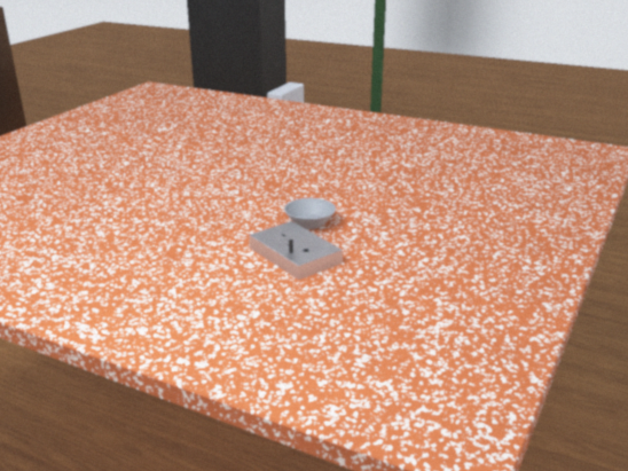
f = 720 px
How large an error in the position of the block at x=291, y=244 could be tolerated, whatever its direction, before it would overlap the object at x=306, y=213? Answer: 6 millimeters
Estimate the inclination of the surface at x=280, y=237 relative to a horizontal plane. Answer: 0 degrees
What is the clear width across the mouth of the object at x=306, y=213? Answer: 79 millimeters
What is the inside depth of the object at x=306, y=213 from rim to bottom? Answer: 21 millimeters
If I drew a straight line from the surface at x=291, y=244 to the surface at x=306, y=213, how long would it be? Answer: 172 millimeters
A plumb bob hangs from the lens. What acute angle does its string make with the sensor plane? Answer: 26 degrees
